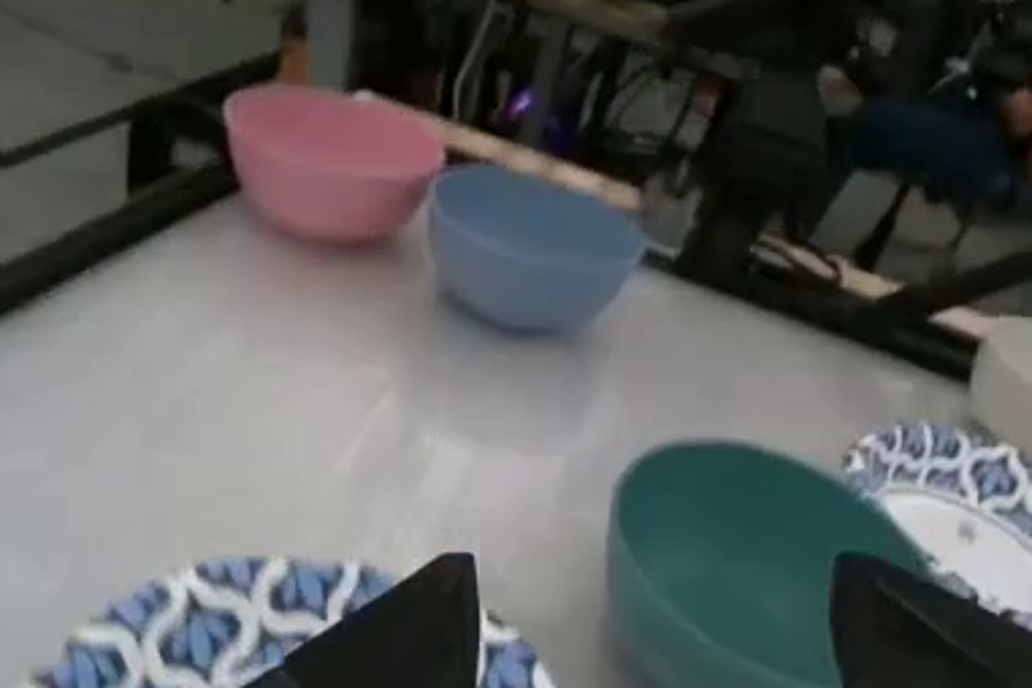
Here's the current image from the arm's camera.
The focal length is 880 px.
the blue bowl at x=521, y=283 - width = 0.14 m
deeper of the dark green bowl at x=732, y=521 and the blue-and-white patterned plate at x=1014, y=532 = the blue-and-white patterned plate
